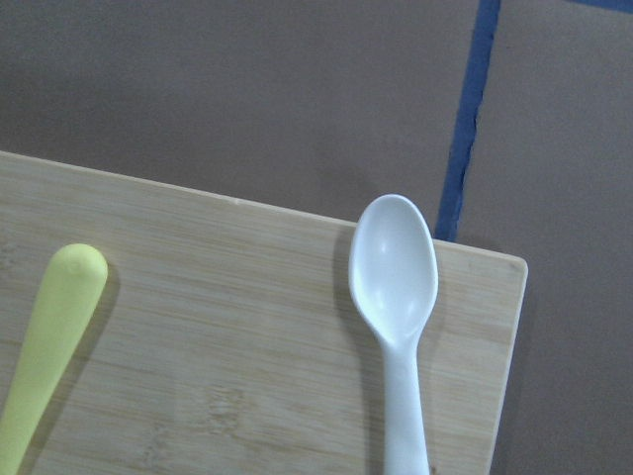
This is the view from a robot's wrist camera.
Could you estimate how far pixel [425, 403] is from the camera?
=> 178 millimetres
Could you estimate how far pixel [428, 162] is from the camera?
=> 200 millimetres
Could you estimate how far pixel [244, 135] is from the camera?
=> 201 millimetres
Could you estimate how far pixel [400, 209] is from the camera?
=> 171 millimetres
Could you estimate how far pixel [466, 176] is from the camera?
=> 199 millimetres
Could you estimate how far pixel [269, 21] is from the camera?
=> 204 millimetres
